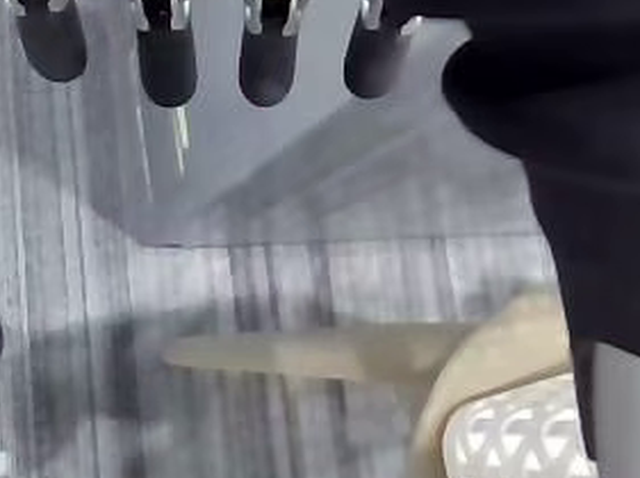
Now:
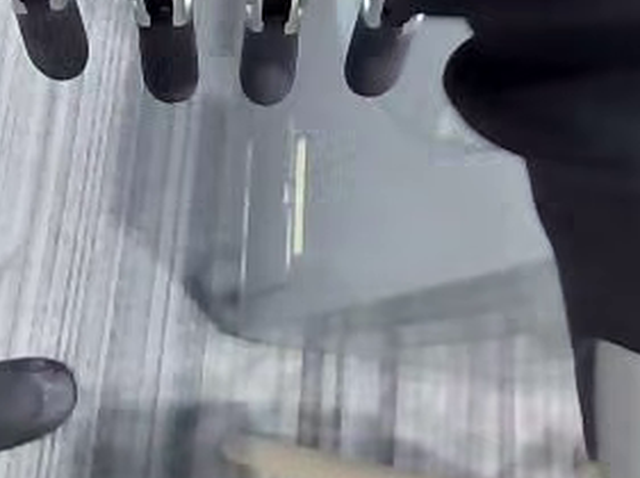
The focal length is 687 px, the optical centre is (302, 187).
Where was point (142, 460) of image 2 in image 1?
[84, 382]
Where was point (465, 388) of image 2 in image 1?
[396, 254]
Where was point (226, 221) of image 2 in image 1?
[125, 137]
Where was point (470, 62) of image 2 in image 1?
on the gripper
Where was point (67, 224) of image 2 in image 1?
out of view
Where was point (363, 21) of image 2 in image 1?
on the gripper
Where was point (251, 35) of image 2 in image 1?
on the gripper
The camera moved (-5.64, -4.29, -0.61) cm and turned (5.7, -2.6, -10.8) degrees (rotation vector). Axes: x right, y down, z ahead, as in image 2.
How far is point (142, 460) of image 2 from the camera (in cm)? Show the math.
In image 1: (84, 382)
Lens distortion: small
Without the rotation = (84, 382) rotated by (-5.7, 2.6, 10.8) degrees = (72, 412)
Parallax in x = 72 - 142 = -70 px
Pixels from centre = 72 - 302 = -230 px
Depth = (focal length · move right - pixels from centre · move ahead) / parallax = (687 · (-5.64) - (-230) · (-0.61)) / (-70) = (-3874.68 - 140.3) / (-70) = -4014.98 / (-70) = 57.4 cm
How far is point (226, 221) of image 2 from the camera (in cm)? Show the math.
In image 1: (125, 137)
Lens distortion: small
Without the rotation = (125, 137) rotated by (-5.7, 2.6, 10.8) degrees = (164, 176)
Parallax in x = 164 - 226 = -62 px
Pixels from centre = 164 - 302 = -138 px
Depth = (focal length · move right - pixels from centre · move ahead) / parallax = (687 · (-5.64) - (-138) · (-0.61)) / (-62) = (-3874.68 - 84.18) / (-62) = -3958.86 / (-62) = 63.9 cm
